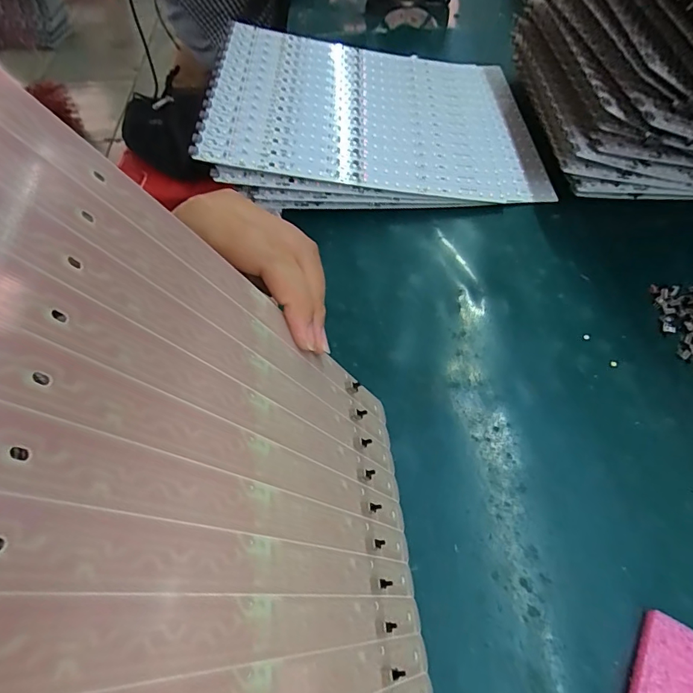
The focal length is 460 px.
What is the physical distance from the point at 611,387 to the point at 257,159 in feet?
1.13

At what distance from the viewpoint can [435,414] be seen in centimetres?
32.2

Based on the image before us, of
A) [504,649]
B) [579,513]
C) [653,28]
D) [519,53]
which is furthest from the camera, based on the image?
[519,53]

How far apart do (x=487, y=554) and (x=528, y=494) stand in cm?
4.8

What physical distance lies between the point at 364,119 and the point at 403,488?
0.37 meters

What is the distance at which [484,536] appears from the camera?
278 millimetres

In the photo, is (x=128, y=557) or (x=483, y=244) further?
(x=483, y=244)

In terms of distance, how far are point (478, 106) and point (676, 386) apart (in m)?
0.36

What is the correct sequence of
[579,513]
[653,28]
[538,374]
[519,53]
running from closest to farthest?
[579,513] → [538,374] → [653,28] → [519,53]

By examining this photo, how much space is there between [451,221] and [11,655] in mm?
422

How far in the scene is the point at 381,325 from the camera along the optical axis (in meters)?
0.36

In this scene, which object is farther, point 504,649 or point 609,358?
point 609,358

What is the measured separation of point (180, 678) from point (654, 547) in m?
0.28

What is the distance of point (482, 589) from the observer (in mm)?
262

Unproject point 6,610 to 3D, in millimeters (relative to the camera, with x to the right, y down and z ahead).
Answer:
(-61, 47, 82)

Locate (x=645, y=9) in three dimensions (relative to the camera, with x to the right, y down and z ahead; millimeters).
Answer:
(262, -295, 400)

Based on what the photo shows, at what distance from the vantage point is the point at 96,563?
9.9cm

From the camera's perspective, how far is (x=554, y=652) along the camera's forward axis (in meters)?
0.25

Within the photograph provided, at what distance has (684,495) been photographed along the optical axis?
0.29 m

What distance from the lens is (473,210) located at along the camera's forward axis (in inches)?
17.15

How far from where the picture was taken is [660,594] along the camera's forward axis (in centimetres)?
26.1

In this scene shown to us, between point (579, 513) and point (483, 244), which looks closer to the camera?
point (579, 513)

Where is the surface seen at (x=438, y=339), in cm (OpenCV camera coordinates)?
(7.1, -0.5, 35.3)
